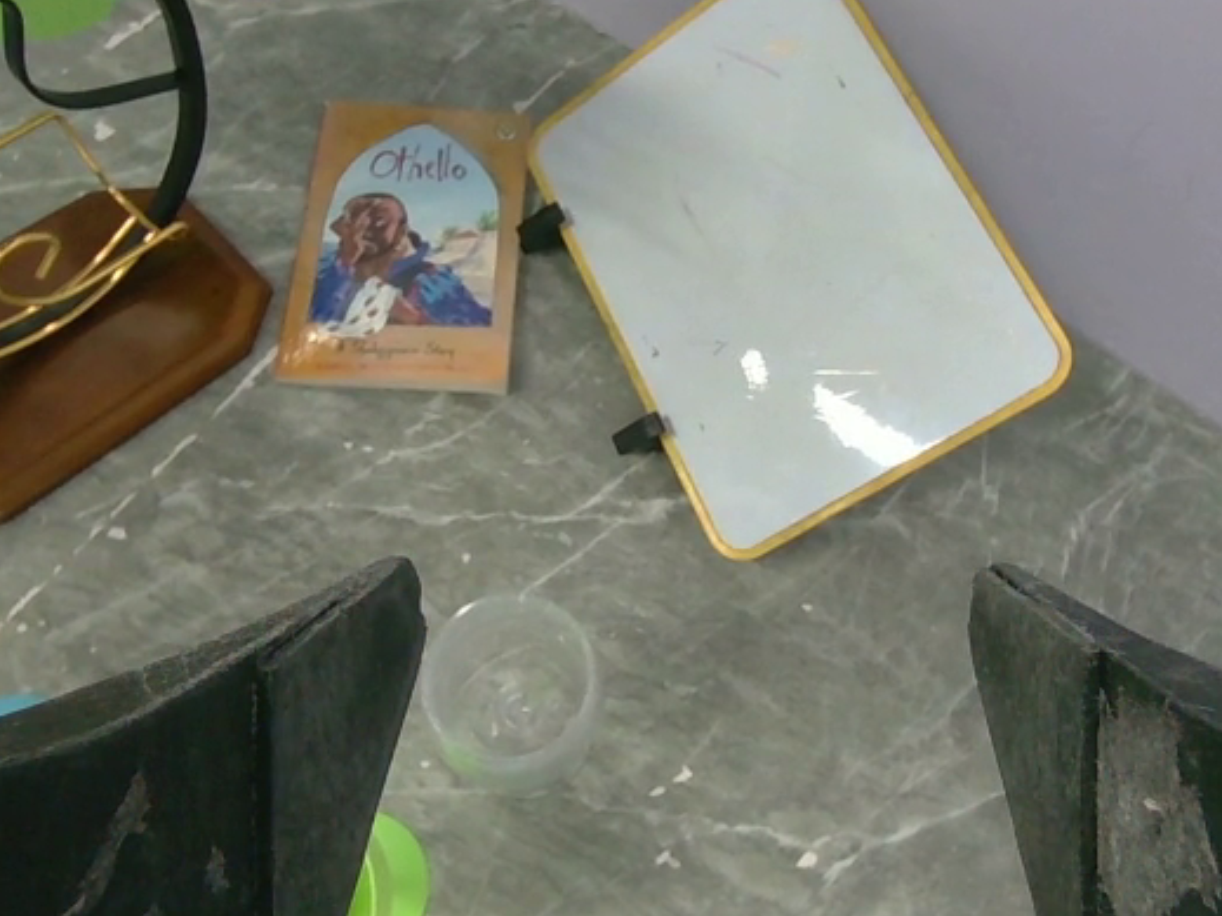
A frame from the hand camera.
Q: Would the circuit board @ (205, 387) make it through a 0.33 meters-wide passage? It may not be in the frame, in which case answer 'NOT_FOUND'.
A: NOT_FOUND
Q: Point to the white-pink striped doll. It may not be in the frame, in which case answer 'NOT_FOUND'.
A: NOT_FOUND
Q: How wide should I open the fingers to get around the white board @ (797, 309)? It may not be in the frame, in which case answer 'NOT_FOUND'.
A: Approx. 0.209 meters.
